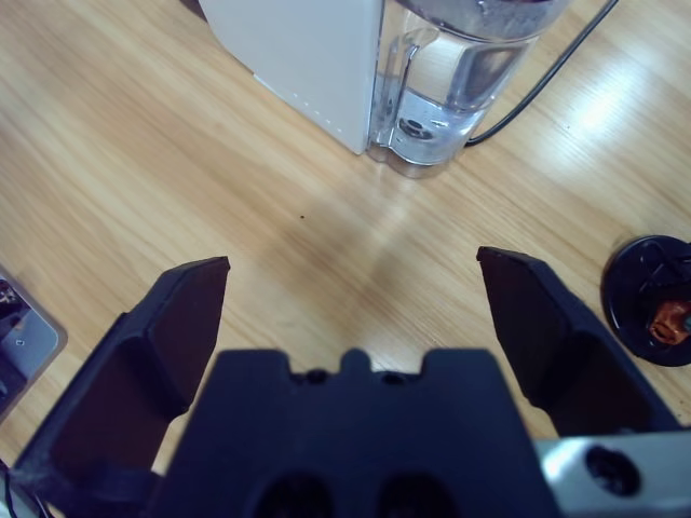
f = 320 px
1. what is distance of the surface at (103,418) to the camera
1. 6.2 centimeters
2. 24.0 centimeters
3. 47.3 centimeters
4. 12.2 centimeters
1
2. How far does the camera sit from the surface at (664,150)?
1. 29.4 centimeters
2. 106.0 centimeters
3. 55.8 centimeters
1
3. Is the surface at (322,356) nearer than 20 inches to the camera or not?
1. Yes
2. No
1
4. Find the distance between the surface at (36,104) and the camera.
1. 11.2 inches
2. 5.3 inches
1
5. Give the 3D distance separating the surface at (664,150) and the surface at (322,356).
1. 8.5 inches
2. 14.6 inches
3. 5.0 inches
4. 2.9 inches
2
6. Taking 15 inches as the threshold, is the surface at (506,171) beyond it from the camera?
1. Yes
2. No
2
